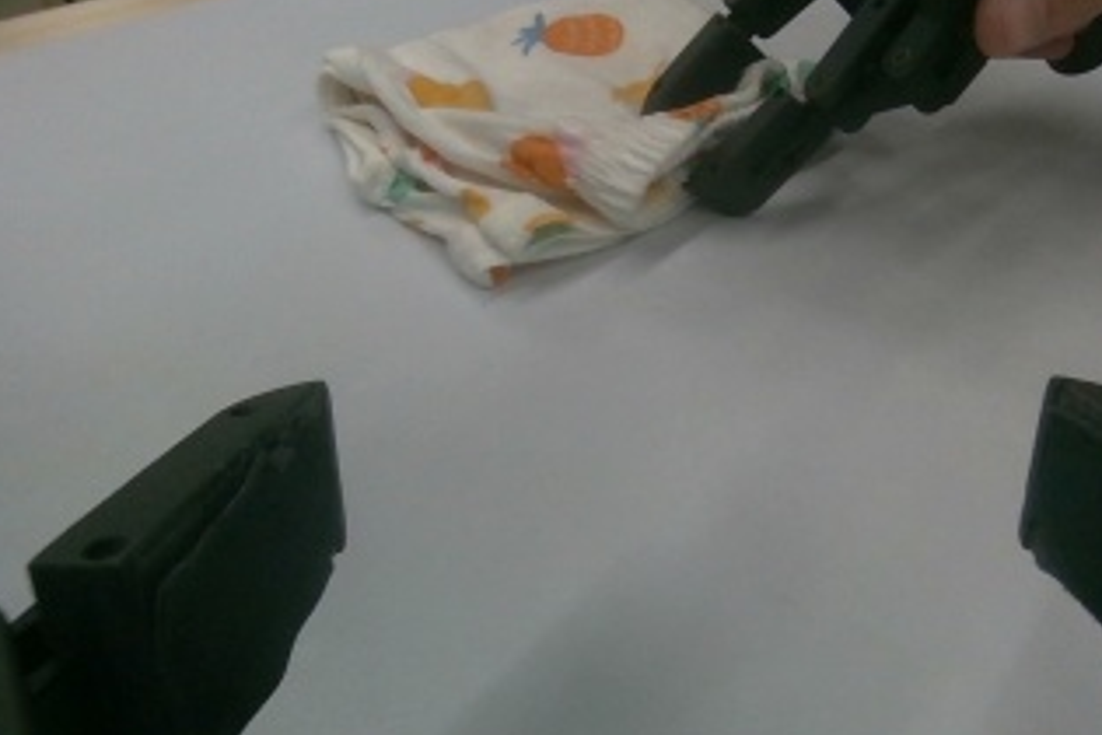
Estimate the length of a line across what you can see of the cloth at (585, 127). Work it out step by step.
Physical span ≈ 13.9 cm
Edges: (355, 181), (788, 81)
Span in the image = √((788 − 355)² + (181 − 81)²) = 444 px
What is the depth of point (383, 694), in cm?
13.5
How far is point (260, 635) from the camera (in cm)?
7.4
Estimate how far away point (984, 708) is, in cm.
13.4
